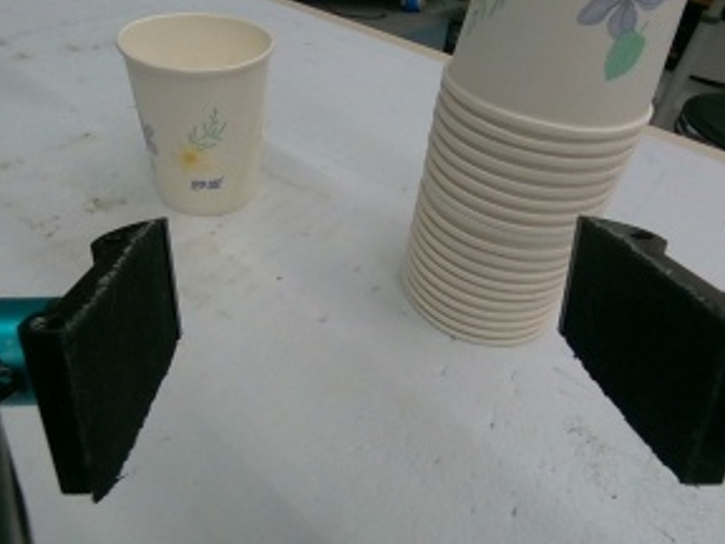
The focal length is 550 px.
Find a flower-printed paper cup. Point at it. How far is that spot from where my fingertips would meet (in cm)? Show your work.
Where the fingertips would meet: pixel (369, 313), depth ≈ 11.2 cm
Flower-printed paper cup: pixel (565, 41), depth ≈ 15.5 cm
Ahead = object depth - fingertip depth = 15.5 - 11.2 = 4.3 cm
Right of the fingertips ≈ 5.9 cm
Down from the fingertips ≈ -7.5 cm
Distance = √(ahead² + right² + down²) = √(4.3² + 5.9² + (-7.5)²) = 10.5 cm
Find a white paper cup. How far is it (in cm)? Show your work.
Pixel: (195, 54)
Opposite edges: (195, 13), (195, 212)
Size in the image = 212 - 13 = 199 px
Actual size ≈ 9.9 cm
Depth = focal length × actual size / size in the image = 550 × 9.9 / 199 = 27.4 cm
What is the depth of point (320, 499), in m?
0.18
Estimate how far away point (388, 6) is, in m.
2.85
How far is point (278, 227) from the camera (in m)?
0.28
